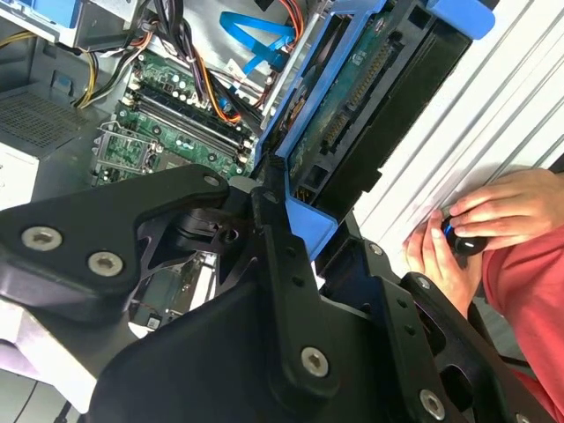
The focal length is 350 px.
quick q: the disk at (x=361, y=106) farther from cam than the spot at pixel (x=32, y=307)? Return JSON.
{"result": true}
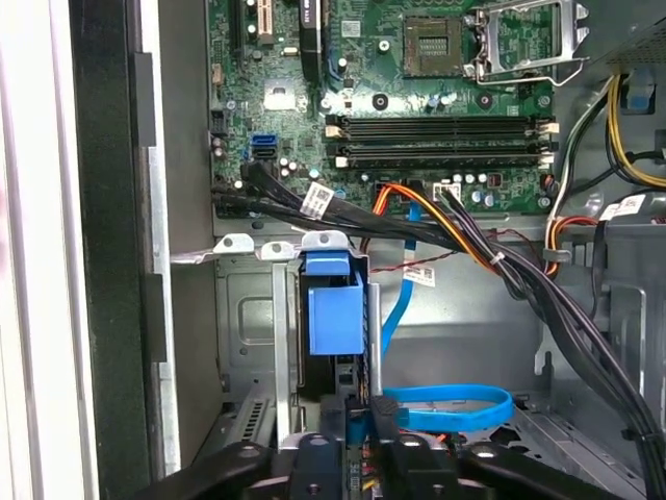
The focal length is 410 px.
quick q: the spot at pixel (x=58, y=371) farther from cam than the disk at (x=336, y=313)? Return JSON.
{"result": true}
